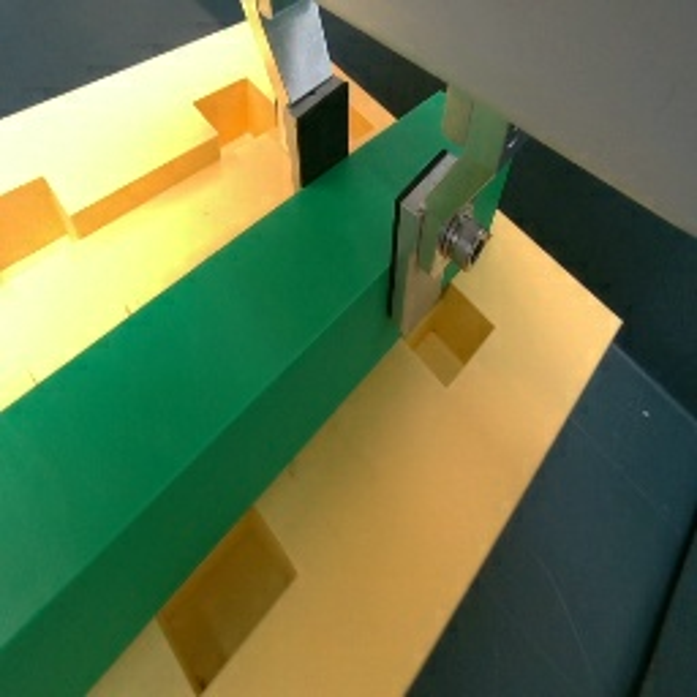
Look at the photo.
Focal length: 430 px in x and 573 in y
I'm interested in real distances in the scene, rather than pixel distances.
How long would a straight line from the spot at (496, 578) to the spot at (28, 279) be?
20.8 cm.

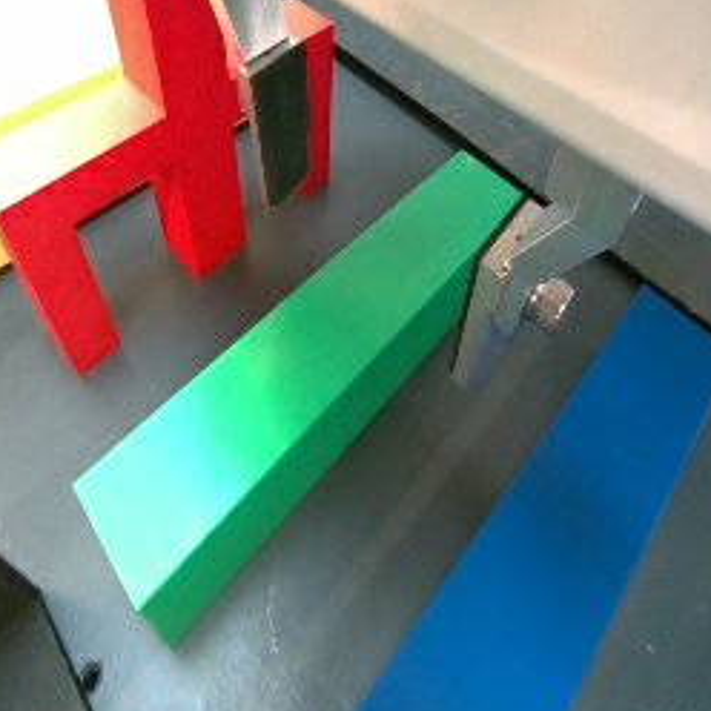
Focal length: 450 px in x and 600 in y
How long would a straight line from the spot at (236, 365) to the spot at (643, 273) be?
21.2 cm.

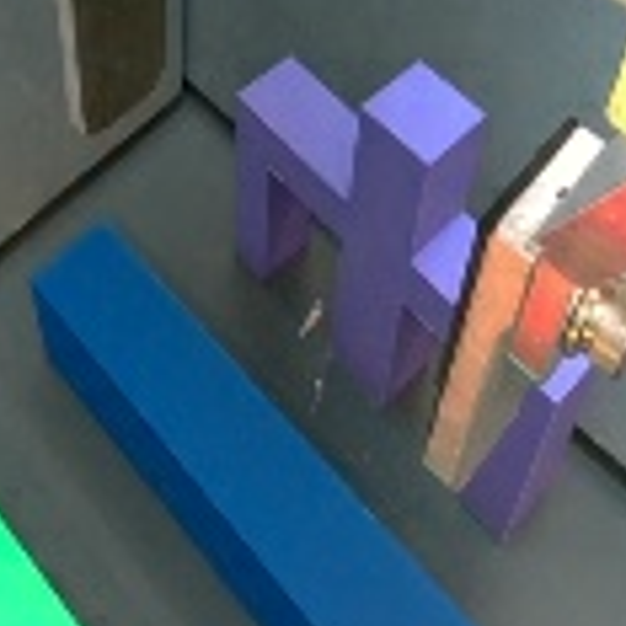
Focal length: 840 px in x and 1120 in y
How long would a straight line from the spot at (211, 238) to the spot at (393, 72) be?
9.9 cm.

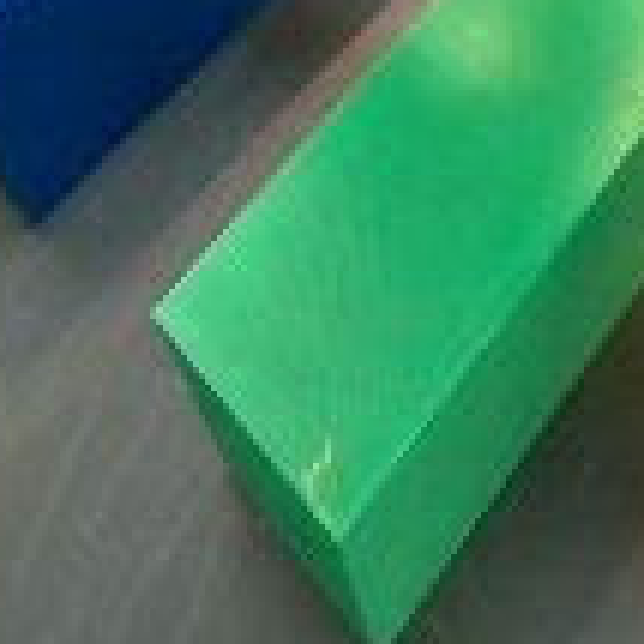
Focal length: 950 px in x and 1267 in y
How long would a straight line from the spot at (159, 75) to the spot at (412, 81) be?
7.1 cm.

